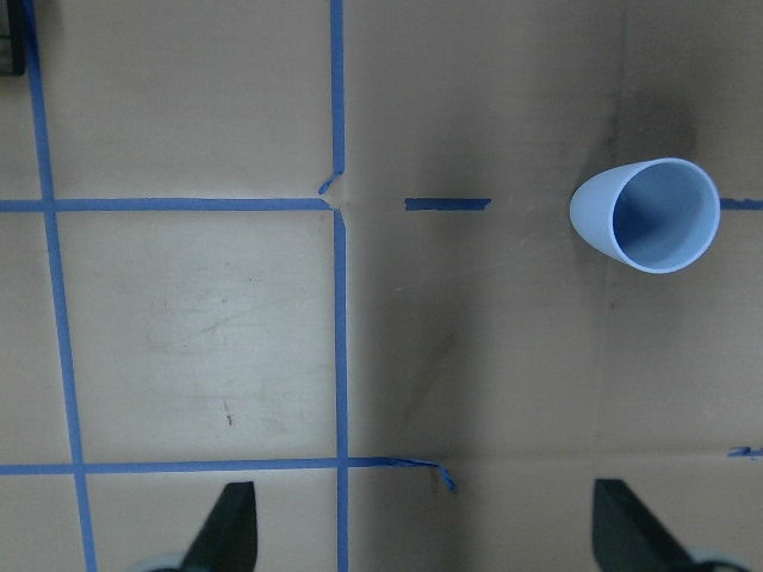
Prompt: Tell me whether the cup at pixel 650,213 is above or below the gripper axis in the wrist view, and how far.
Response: 8.7 cm up

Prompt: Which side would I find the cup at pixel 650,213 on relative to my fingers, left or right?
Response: right

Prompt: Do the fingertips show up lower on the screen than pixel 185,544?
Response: no

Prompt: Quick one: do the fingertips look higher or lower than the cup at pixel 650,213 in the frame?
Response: lower

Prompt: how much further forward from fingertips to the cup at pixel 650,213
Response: 30.1 cm

